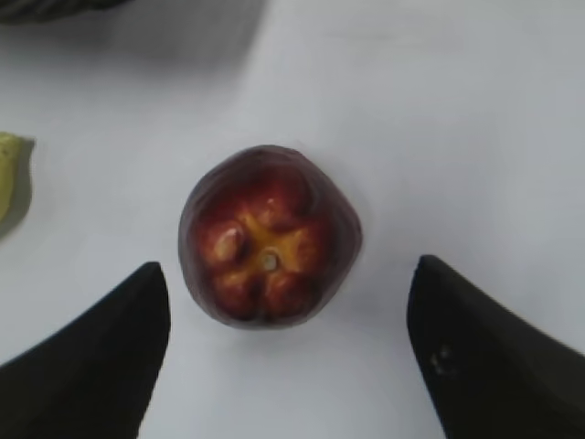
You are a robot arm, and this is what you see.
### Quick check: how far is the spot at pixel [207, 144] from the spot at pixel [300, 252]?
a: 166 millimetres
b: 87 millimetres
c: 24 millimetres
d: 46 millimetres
b

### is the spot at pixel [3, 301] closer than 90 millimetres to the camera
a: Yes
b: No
b

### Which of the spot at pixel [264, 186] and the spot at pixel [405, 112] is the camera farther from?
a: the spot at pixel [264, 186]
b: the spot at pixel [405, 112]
b

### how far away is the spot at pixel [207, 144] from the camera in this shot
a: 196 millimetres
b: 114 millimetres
a

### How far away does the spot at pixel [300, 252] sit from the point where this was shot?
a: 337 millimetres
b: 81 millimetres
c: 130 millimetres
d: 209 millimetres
c

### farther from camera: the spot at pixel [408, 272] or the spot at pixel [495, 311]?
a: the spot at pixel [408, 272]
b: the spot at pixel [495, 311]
a

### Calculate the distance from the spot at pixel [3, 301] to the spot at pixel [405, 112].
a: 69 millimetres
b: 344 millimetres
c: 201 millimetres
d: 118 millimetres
c

